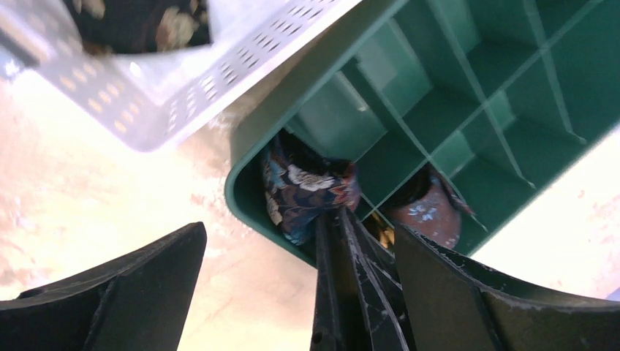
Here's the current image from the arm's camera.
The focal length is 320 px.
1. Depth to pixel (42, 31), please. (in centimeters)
Close to 17.0 centimeters.
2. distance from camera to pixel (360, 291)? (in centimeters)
Maybe 17.9 centimeters.
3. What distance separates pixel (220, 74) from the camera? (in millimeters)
Pixel (220, 74) sits about 198 millimeters away.
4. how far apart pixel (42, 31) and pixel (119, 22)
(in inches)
Around 1.5 inches.
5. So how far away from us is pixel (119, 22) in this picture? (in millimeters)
Looks like 182 millimeters.
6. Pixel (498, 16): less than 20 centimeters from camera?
nope
